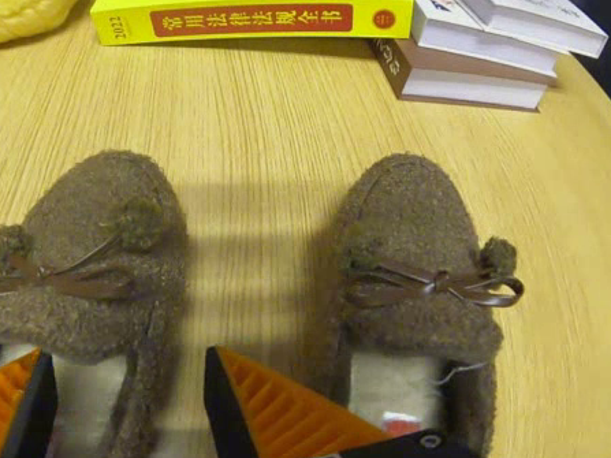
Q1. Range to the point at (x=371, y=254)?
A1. ~0.177 m

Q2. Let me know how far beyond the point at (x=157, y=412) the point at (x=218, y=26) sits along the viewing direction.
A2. ~0.132 m

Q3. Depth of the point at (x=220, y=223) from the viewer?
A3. ~0.252 m

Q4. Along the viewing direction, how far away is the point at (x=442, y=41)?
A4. ~0.330 m

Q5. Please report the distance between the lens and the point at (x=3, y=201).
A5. ~0.230 m

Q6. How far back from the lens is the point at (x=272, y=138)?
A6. ~0.293 m

